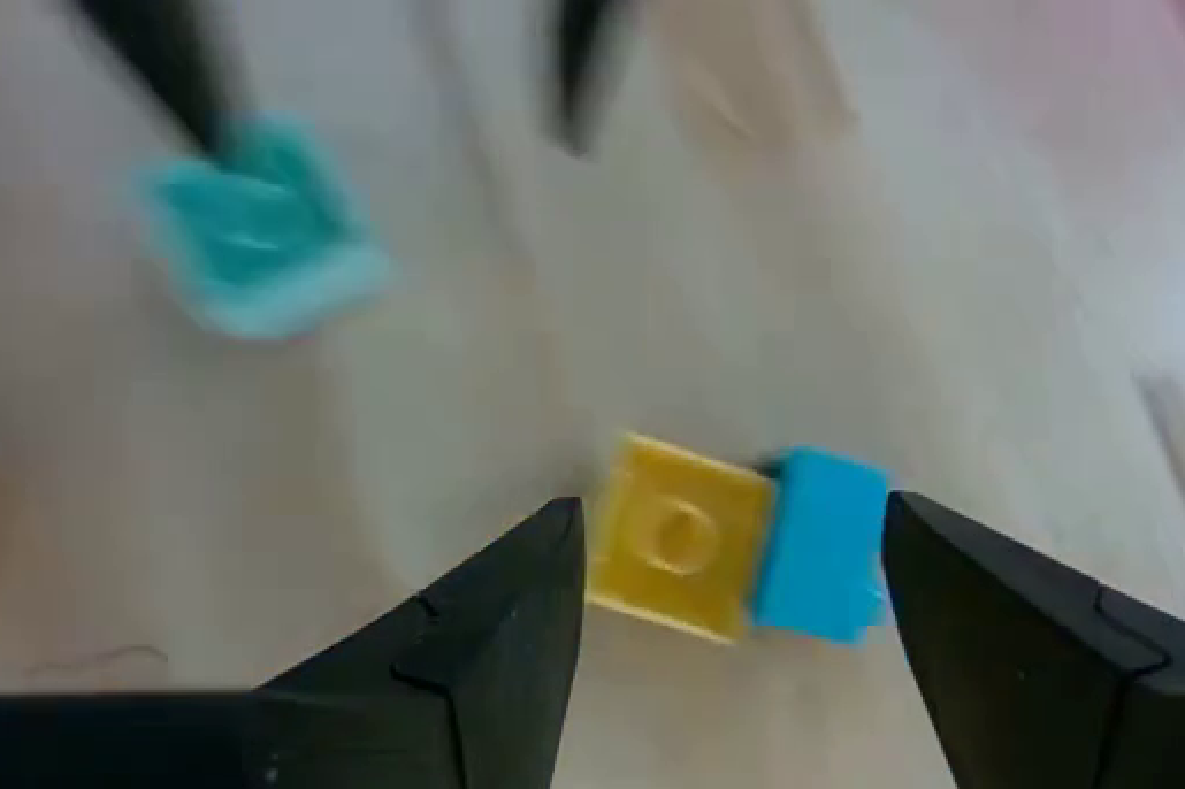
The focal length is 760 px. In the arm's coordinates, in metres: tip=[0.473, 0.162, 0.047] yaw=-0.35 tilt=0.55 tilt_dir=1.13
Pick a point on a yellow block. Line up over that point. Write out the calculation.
Yellow block: at (682, 534)
Going straight down, the gripper lands at: (726, 543)
Error right in the image ~ -0.008 m
Error up in the image ~ 0.001 m
Image right, in the arm's axes = (cos(yaw), sin(yaw)) = (cos(-0.35), sin(-0.35)) = (0.939, -0.343)
Image up, in the arm's axes = (-sin(yaw), cos(yaw)) = (0.343, 0.939)
Move = error right * image right + error up * image up = -0.008 * (0.939, -0.343) + 0.001 * (0.343, 0.939) = (-0.007, 0.004) m
Goal = tip + move = (0.473, 0.162) + (-0.007, 0.004) = (0.466, 0.166) m
Length of the move = sqrt((-0.007)**2 + 0.004**2) = 0.008 m
Lined up before the move (within 0.02 m)? 0.008 < 0.02, so yes
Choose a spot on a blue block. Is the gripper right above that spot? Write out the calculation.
Blue block: at (822, 546)
Going straight down, the gripper lands at: (726, 543)
Error right in the image ~ 0.016 m
Error up in the image ~ 0.000 m
Image right, in the arm's axes = (cos(yaw), sin(yaw)) = (cos(-0.35), sin(-0.35)) = (0.939, -0.343)
Image up, in the arm's axes = (-sin(yaw), cos(yaw)) = (0.343, 0.939)
Move = error right * image right + error up * image up = 0.016 * (0.939, -0.343) + 0.000 * (0.343, 0.939) = (0.015, -0.005) m
Goal = tip + move = (0.473, 0.162) + (0.015, -0.005) = (0.488, 0.157) m
Length of the move = sqrt(0.015**2 + (-0.005)**2) = 0.016 m
Lined up (within 0.02 m)? 0.016 < 0.02, so yes
